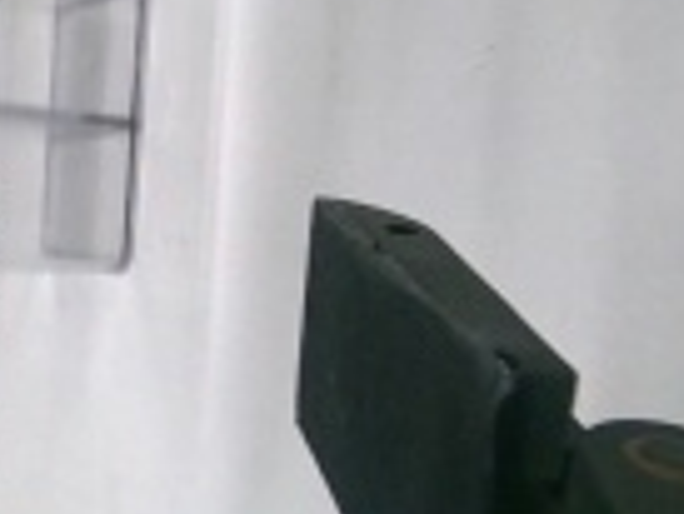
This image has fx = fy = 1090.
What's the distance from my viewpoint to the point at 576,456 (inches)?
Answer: 3.1in.
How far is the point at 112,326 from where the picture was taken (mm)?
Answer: 320mm.
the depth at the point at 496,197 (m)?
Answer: 0.217m.
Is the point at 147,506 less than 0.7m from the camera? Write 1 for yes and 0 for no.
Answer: 1
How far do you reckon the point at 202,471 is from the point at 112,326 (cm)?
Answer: 6.1cm.
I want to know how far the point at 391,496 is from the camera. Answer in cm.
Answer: 9.3cm.
